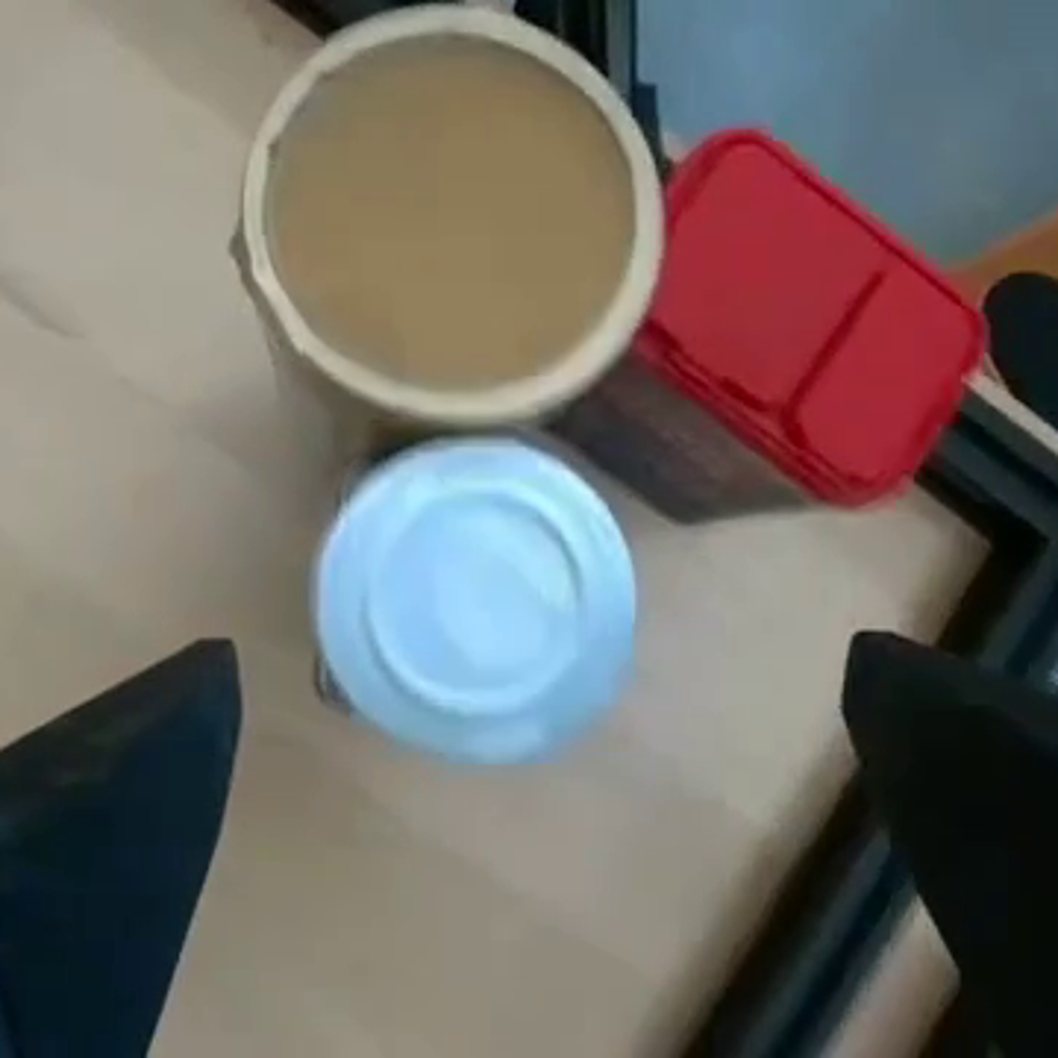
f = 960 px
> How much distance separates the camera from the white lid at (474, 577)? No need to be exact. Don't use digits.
one hundred twenty-eight millimetres
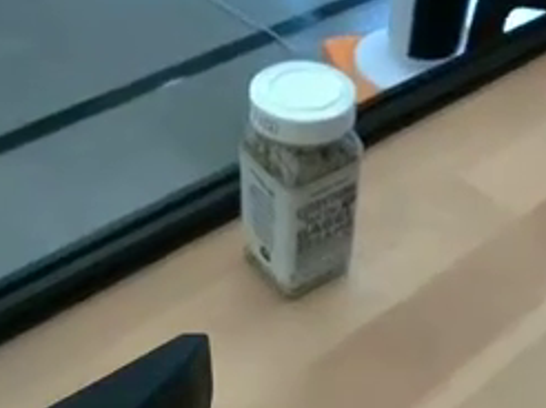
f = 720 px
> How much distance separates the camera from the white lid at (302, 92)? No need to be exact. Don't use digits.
two hundred ninety-nine millimetres
